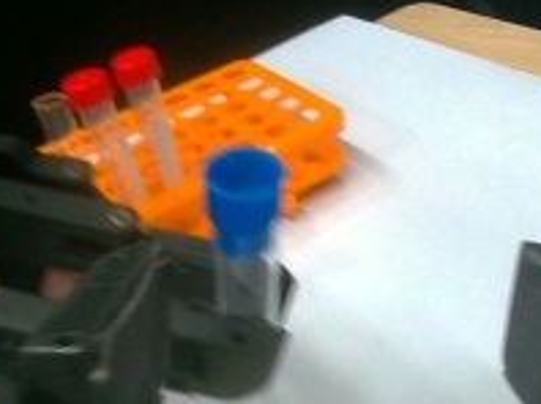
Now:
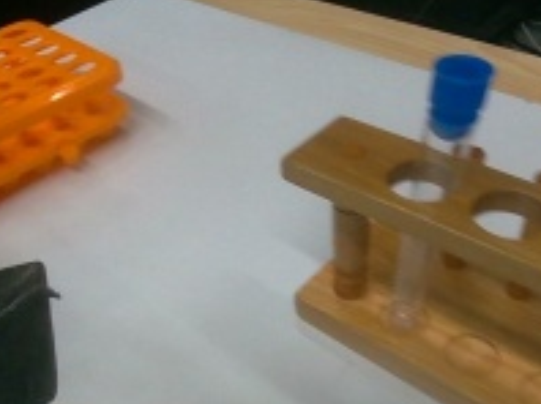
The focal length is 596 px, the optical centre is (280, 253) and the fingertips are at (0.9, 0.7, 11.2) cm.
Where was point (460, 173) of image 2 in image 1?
out of view
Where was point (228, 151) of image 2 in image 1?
[453, 209]
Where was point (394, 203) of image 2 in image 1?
out of view
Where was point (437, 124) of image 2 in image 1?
out of view
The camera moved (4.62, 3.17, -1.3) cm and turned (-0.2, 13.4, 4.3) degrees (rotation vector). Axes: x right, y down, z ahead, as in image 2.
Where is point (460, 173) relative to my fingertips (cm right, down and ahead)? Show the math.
Match in image 1: out of view, so can't triangulate
Depth ~ 18.0 cm
Right of the camera = (x - centre x) * depth / focal length = (460 - 280) * 18.0 / 596 = 5.4 cm
Down from the camera = (y - centre y) * depth / focal length = (173 - 253) * 18.0 / 596 = -2.4 cm
From the fingertips = (right, down, depth) - fingertips = (5.4, -2.4, 18.0) - (0.9, 0.7, 11.2) = (4.5, -3.1, 6.8) cm
Is that point where the fingertips would close? no
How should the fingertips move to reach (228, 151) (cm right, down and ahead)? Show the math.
Match in image 1: (453, 209)
Lens distortion: small
With the camera's turn undone = (453, 209) rotated by (0.2, -13.4, -4.3) degrees = (305, 201)
Disparity in x = 305 - 228 = 77 px
Pixels from centre = 305 - 280 = 25 px
Depth = (focal length * move right - pixels from centre * move ahead) / disparity = (596 * 4.62 - 25 * (-1.3)) / 77 = (2753.52 - (-32.5)) / 77 = 2786.02 / 77 = 36.2 cm
Right of the camera = (x - centre x) * depth / focal length = (228 - 280) * 36.2 / 596 = -3.2 cm
Down from the camera = (y - centre y) * depth / focal length = (151 - 253) * 36.2 / 596 = -6.2 cm
From the fingertips = (right, down, depth) - fingertips = (-3.2, -6.2, 36.2) - (0.9, 0.7, 11.2) = (-4.1, -6.9, 25.0) cm
Is that point where the fingertips would close? no
